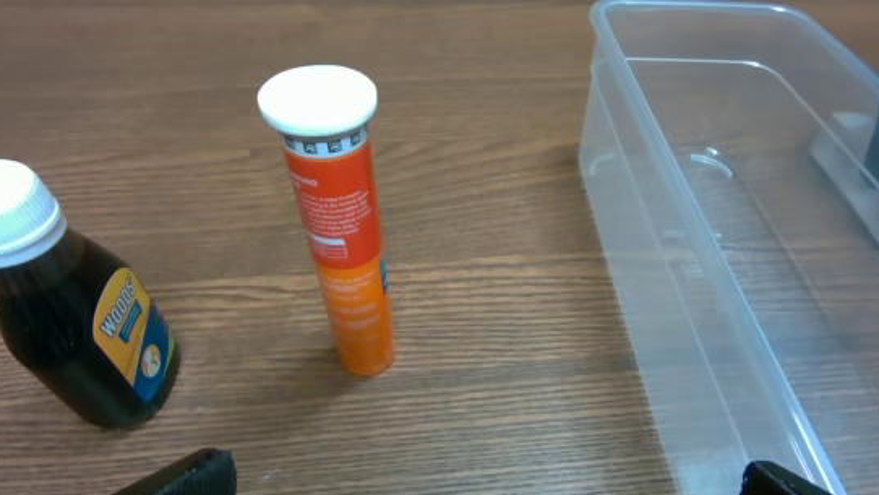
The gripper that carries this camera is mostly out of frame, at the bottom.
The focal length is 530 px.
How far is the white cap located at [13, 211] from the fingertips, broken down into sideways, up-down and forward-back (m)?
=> 0.140m to the left, 0.026m up, 0.080m forward
